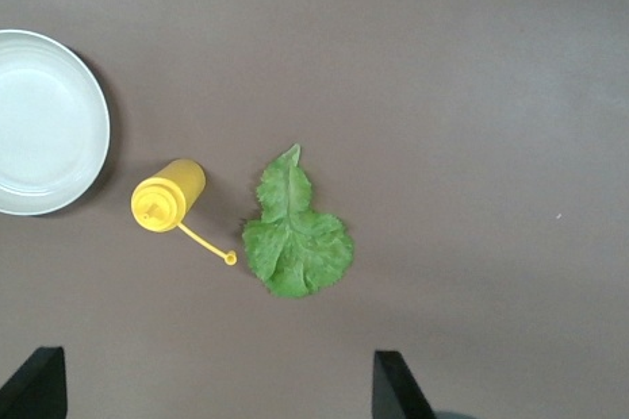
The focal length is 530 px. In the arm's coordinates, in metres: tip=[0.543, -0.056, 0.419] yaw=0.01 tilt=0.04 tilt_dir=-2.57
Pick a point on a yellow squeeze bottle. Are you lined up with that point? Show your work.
Yellow squeeze bottle: at (168, 195)
Spot straight below the gripper: (259, 173)
Error right in the image ≈ -0.072 m
Error up in the image ≈ 0.004 m
Image right, in the arm's axes = (cos(yaw), sin(yaw)) = (cos(0.01), sin(0.01)) = (1.000, 0.010)
Image up, in the arm's axes = (-sin(yaw), cos(yaw)) = (-0.010, 1.000)
Move = error right × image right + error up × image up = -0.072 × (1.000, 0.010) + 0.004 × (-0.010, 1.000) = (-0.072, 0.003) m
Goal = tip + move = (0.543, -0.056) + (-0.072, 0.003) = (0.471, -0.053) m
Length of the move = √((-0.072)² + 0.003²) = 0.072 m
Lined up (within 0.02 m)? 0.072 ≥ 0.02, so no
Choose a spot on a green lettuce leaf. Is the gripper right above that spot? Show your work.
Green lettuce leaf: at (295, 231)
Spot straight below the gripper: (259, 173)
Error right in the image ≈ 0.038 m
Error up in the image ≈ -0.062 m
Image right, in the arm's axes = (cos(yaw), sin(yaw)) = (cos(0.01), sin(0.01)) = (1.000, 0.010)
Image up, in the arm's axes = (-sin(yaw), cos(yaw)) = (-0.010, 1.000)
Move = error right × image right + error up × image up = 0.038 × (1.000, 0.010) + (-0.062) × (-0.010, 1.000) = (0.039, -0.062) m
Goal = tip + move = (0.543, -0.056) + (0.039, -0.062) = (0.582, -0.118) m
Length of the move = √(0.039² + (-0.062)²) = 0.073 m
Lined up (within 0.02 m)? 0.073 ≥ 0.02, so no
